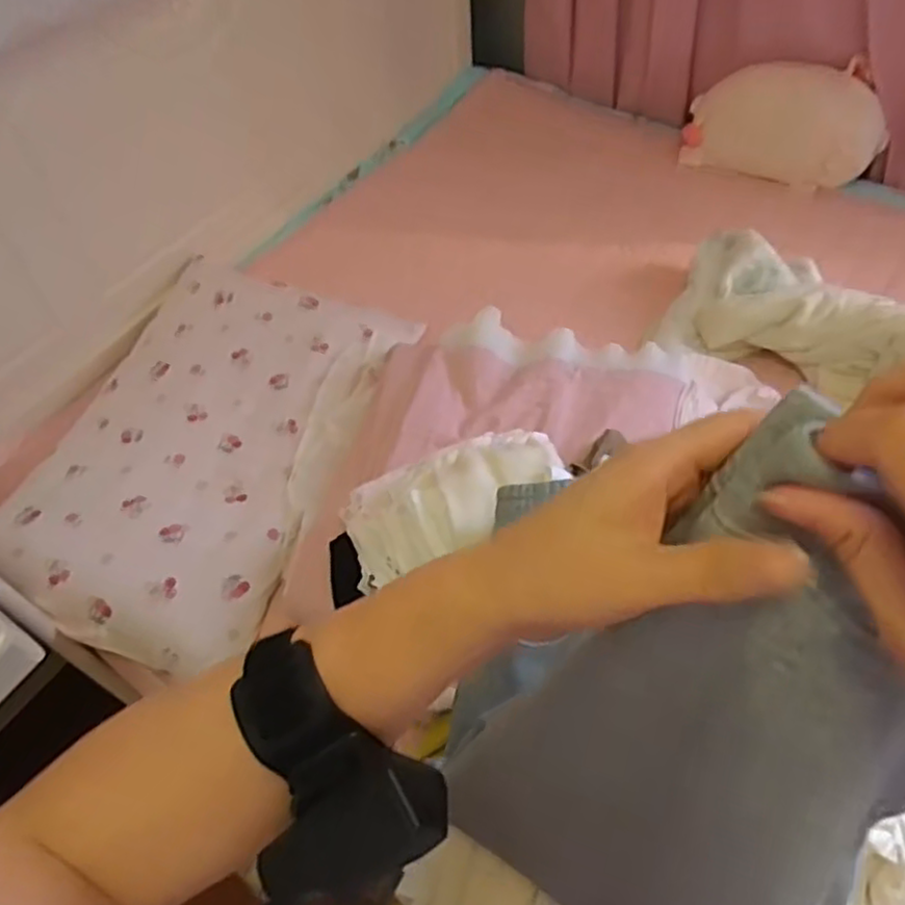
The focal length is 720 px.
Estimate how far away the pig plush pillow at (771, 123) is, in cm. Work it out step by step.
Edges: (681, 136), (887, 122)
Actual size ≈ 39.2 cm
Apparent size = √((887 - 681)² + (136 - 122)²) = 206 px
Depth = focal length × actual size / apparent size = 720 × 39.2 / 206 = 137.0 cm
